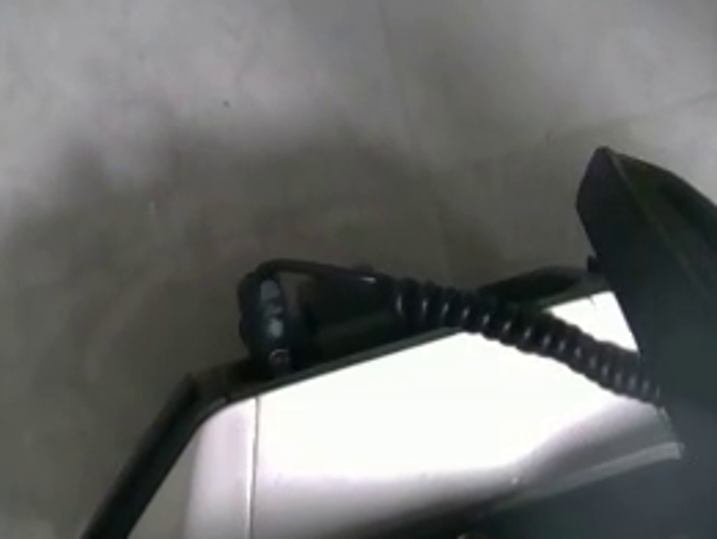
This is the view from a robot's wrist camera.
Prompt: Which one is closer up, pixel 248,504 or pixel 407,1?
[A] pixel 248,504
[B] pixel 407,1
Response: A

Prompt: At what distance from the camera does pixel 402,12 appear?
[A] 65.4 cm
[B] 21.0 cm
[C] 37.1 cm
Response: A

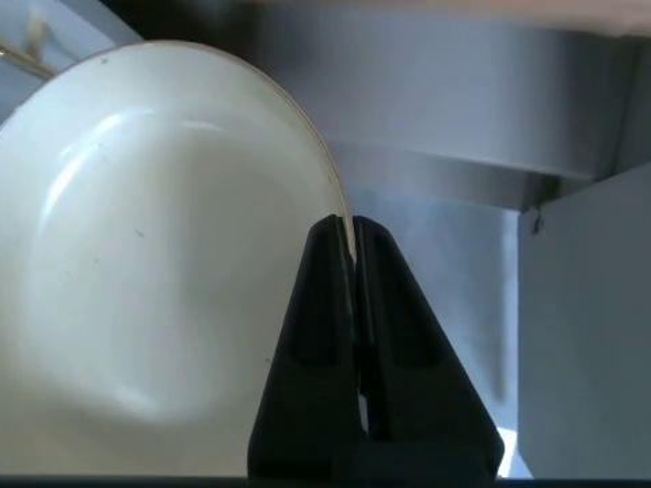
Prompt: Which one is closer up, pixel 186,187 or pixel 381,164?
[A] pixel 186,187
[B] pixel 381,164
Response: A

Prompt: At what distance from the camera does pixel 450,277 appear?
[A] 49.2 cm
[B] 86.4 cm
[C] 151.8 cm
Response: B

